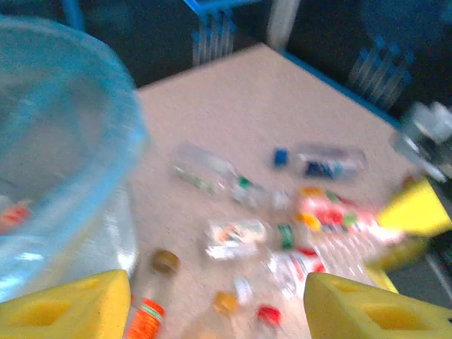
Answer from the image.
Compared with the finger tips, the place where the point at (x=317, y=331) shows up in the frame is lower.
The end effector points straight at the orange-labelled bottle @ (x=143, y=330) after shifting 3.2 in left and 8.9 in down.
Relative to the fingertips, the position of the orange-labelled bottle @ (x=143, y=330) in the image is lower.
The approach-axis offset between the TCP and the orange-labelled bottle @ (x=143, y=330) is 5.7 in.
